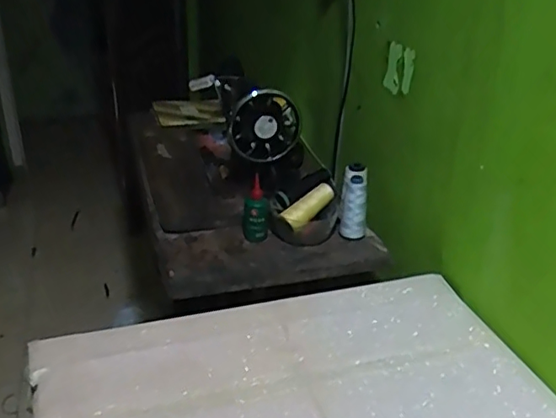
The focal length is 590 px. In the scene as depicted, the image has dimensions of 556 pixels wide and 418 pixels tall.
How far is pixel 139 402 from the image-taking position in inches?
27.64

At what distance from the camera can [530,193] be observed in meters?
0.74

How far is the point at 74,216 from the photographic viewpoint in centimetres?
234.7

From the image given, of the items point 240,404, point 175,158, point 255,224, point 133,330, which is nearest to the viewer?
point 240,404

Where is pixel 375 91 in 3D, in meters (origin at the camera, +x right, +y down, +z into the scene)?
(0.179, -0.216, 1.080)

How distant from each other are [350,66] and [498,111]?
1.241 ft

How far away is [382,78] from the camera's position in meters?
1.04

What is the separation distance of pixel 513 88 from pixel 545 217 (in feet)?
0.54

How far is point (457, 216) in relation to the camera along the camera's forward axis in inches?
34.49

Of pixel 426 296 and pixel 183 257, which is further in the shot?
pixel 183 257

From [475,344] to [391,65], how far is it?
1.550 ft

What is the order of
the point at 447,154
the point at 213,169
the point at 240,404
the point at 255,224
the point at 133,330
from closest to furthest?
the point at 240,404 < the point at 133,330 < the point at 447,154 < the point at 255,224 < the point at 213,169

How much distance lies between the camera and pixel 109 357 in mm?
759

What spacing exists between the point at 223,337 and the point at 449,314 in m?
0.32

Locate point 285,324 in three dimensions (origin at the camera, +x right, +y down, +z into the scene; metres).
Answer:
(0.010, 0.160, 0.817)

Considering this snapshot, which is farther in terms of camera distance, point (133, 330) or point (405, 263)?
point (405, 263)

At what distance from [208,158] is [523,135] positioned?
2.318 ft

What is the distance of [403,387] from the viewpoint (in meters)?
0.73

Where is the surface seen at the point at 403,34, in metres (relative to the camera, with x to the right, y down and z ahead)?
(0.204, -0.281, 0.951)

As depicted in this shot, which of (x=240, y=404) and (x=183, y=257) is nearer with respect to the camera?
(x=240, y=404)

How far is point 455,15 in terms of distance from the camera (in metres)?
0.83

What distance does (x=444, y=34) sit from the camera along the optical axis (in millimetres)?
862

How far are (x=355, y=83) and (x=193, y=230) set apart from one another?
1.336ft
